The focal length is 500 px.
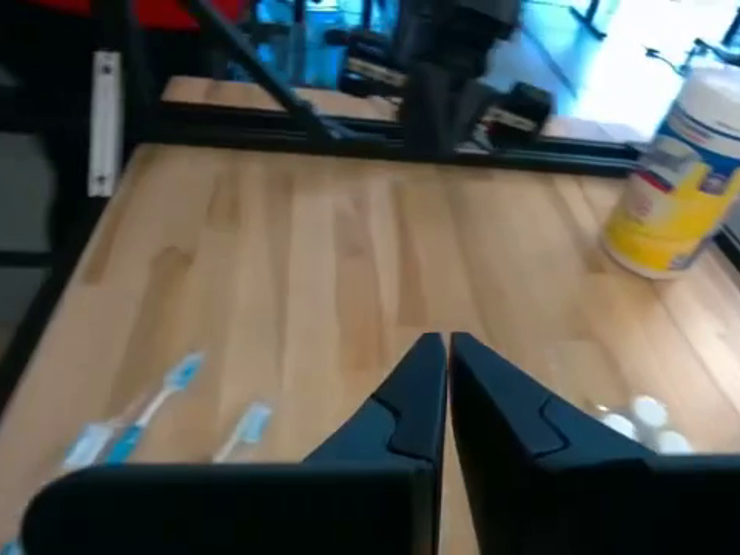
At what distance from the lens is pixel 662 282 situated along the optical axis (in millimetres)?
543

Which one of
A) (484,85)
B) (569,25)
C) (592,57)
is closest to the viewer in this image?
(484,85)

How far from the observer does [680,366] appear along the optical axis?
46.0cm

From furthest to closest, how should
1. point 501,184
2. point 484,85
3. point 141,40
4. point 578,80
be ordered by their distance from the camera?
point 578,80, point 501,184, point 141,40, point 484,85

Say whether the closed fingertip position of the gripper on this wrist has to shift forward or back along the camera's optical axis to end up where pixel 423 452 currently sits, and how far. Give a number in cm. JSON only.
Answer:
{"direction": "back", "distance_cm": 4.8}

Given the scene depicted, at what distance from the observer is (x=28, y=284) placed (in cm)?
44.6

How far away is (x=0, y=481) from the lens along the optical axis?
33.3 centimetres

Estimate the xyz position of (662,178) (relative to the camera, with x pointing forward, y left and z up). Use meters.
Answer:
(0.479, -0.293, 0.100)

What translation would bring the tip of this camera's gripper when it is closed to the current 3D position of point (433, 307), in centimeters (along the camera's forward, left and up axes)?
(37.1, -4.3, -1.1)

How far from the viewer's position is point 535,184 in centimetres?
65.4

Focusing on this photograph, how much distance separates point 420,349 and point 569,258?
1.671ft

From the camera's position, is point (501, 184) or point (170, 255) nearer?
point (170, 255)

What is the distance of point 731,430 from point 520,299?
21.6 centimetres

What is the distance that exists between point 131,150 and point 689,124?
59.3cm

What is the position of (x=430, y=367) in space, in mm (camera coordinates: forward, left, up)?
(85, -11, -15)

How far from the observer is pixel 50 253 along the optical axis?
0.473 m

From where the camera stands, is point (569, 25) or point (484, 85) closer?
point (484, 85)

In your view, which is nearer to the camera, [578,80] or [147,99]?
[147,99]

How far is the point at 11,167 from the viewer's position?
55.4 centimetres

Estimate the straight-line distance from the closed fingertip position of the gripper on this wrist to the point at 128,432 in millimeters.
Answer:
324

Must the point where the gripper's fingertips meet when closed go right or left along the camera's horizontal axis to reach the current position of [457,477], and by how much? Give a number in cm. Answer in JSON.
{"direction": "right", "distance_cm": 4.5}

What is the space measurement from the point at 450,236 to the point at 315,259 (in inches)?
6.11

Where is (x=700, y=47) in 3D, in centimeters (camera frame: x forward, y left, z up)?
(361.1, -253.1, 176.5)

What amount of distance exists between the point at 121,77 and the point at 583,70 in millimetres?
3314

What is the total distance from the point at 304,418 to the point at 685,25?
478.7 centimetres

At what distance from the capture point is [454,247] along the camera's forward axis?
54.4 centimetres

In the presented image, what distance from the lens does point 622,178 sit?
69.1 cm
